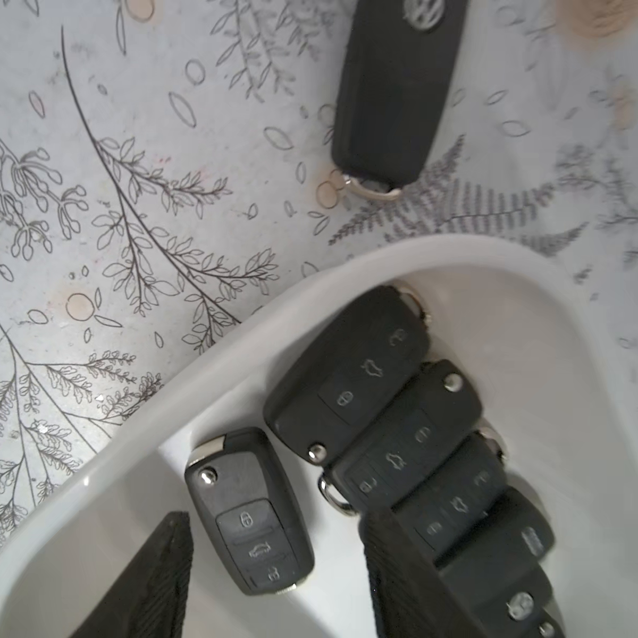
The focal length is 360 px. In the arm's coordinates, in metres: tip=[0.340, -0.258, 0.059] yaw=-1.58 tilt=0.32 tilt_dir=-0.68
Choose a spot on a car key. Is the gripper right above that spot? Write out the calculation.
Car key: pixel (249, 511)
Spot straight below the gripper: (253, 451)
Gap right in the picture ~ -0.002 m
Gap up in the picture ~ -0.022 m
Picture right, in the arm's axes = (cos(yaw), sin(yaw)) = (cos(-1.58), sin(-1.58)) = (-0.009, -1.000)
Picture up, in the arm's axes = (-sin(yaw), cos(yaw)) = (1.000, -0.009)
Move = gap right * picture right + gap up * picture up = -0.002 * (-0.009, -1.000) + (-0.022) * (1.000, -0.009) = (-0.022, 0.002) m
Goal = tip + move = (0.340, -0.258) + (-0.022, 0.002) = (0.318, -0.256) m
Distance to move = sqrt((-0.022)**2 + 0.002**2) = 0.022 m
Lined up (within 0.02 m)? 0.022 >= 0.02, so no
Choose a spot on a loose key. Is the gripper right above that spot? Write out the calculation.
Loose key: pixel (396, 88)
Spot straight below the gripper: (253, 451)
Gap right in the picture ~ 0.046 m
Gap up in the picture ~ 0.110 m
Picture right, in the arm's axes = (cos(yaw), sin(yaw)) = (cos(-1.58), sin(-1.58)) = (-0.009, -1.000)
Picture up, in the arm's axes = (-sin(yaw), cos(yaw)) = (1.000, -0.009)
Move = gap right * picture right + gap up * picture up = 0.046 * (-0.009, -1.000) + 0.110 * (1.000, -0.009) = (0.110, -0.047) m
Goal = tip + move = (0.340, -0.258) + (0.110, -0.047) = (0.450, -0.305) m
Distance to move = sqrt(0.110**2 + (-0.047)**2) = 0.120 m
Lined up (within 0.02 m)? 0.120 >= 0.02, so no
